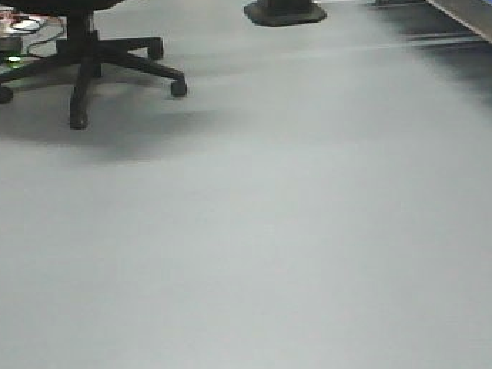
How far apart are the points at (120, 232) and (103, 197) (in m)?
0.201
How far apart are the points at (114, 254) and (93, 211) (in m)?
0.186
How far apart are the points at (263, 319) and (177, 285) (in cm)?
21.2
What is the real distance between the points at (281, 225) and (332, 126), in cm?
52.1
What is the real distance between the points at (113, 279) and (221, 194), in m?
0.429
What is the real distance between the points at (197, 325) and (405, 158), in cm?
81.1
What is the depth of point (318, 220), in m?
1.685
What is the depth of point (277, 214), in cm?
172.4
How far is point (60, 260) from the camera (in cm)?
155.6
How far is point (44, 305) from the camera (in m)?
1.442
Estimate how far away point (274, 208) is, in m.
1.739
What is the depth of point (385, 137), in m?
2.024
